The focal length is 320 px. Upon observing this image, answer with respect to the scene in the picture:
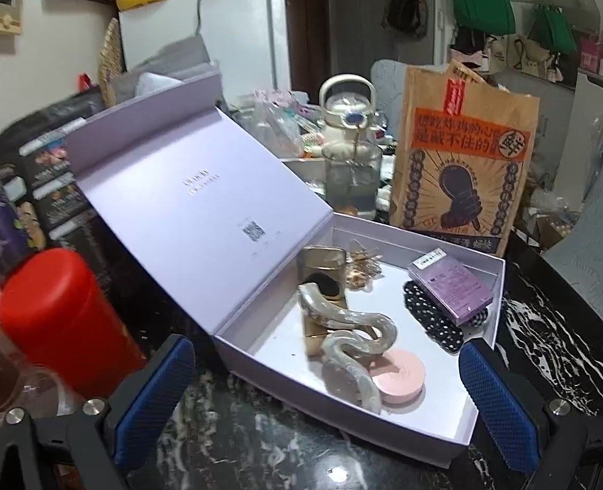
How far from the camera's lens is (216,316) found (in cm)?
27.4

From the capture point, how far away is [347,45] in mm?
2898

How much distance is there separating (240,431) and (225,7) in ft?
3.301

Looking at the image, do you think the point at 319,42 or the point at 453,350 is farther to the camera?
the point at 319,42

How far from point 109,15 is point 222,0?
43.0 centimetres

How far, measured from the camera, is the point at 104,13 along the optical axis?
2.290ft

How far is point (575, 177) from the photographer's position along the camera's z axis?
1.207 m

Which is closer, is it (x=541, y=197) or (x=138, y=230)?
(x=138, y=230)

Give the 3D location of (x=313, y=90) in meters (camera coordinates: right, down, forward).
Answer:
(0.127, -1.872, 3.584)

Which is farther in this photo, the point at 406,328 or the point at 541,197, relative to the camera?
the point at 541,197

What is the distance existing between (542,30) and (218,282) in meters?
2.539

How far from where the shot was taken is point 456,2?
125.7cm

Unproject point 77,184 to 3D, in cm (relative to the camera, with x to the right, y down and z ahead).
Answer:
(-23.1, -6.1, 26.9)

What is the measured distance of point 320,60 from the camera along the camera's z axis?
3.398 metres

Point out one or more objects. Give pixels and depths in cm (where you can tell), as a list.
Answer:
- black marble worktop (273, 483): 20.8 cm
- red canister (63, 320): 18.6 cm
- lavender box (457, 436)
- glossy black marble tabletop (339, 473): 21.1 cm

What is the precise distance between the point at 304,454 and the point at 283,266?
7.29 inches

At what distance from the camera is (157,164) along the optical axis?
32.3 centimetres

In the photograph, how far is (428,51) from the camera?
170.3 cm
